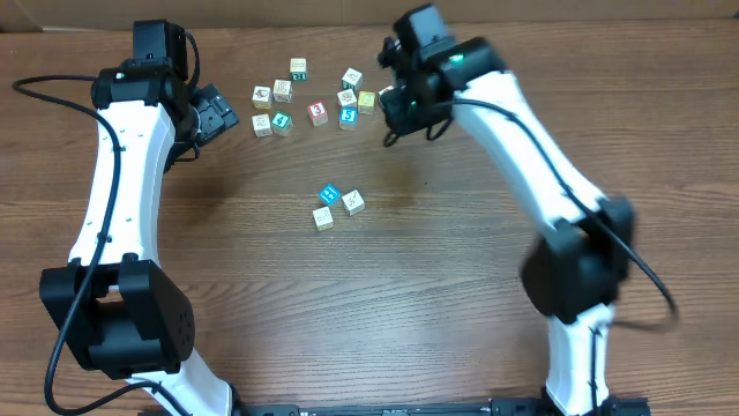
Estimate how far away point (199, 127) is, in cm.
70.2
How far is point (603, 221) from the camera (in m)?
0.525
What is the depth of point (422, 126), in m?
0.758
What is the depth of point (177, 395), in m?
0.563
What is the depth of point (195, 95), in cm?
72.5
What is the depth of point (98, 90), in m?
0.531
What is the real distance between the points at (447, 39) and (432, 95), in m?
0.093
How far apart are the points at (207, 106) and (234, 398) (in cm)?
39.6
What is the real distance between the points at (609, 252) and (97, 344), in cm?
48.0
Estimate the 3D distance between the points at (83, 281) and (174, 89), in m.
0.216
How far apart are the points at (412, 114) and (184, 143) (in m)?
0.312
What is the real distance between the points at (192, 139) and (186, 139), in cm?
1.5
